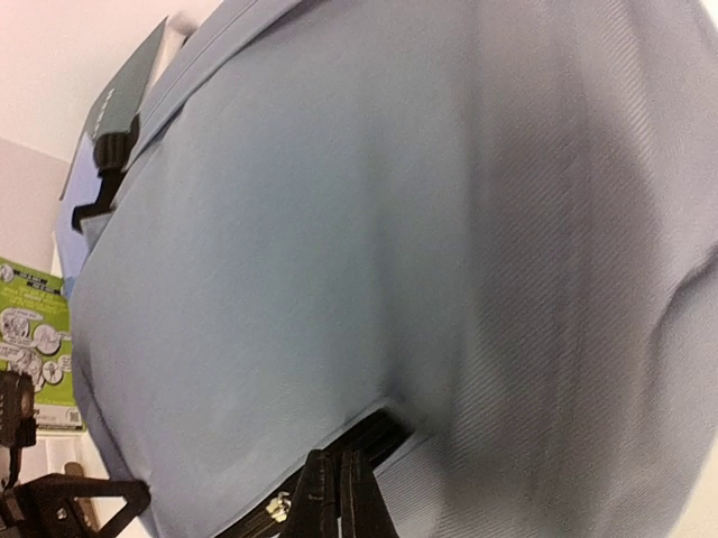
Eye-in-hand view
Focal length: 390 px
### Tell me how far into the scene the bag @ (337, 225) sits, measured from the camera. Measure in millimeters.
I'd estimate 126 mm.

### Hey, which is nearer the camera, pixel (353, 407) or pixel (60, 501)?
Pixel (353, 407) is in front.

### Check if pixel (119, 519) is closer to camera than pixel (619, 411). Write 1 for yes and 0 for no.
0

### Find out if pixel (571, 479) is farther than 50 mm from the camera
Write 1 for yes and 0 for no.
1

### Could you estimate how far pixel (360, 437) is from the camera? Measure in millimeters.
Around 106 mm.

